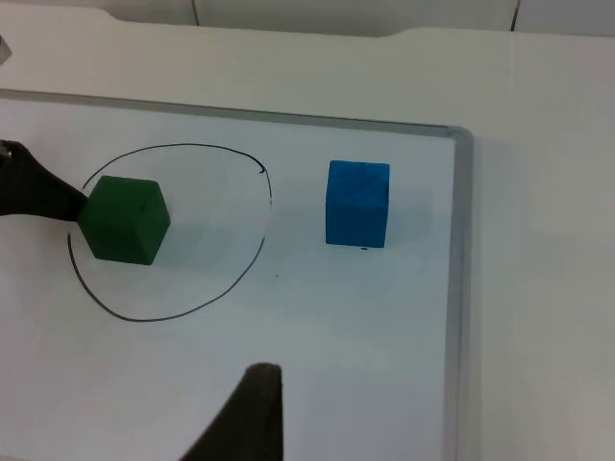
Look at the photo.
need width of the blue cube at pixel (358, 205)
4.8 cm
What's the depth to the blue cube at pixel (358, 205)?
44.3 cm
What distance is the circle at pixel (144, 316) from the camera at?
44.6 cm
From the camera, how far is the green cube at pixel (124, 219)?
44.3 cm
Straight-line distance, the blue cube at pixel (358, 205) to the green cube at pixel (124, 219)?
17.7 cm
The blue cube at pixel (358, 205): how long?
6.9 cm
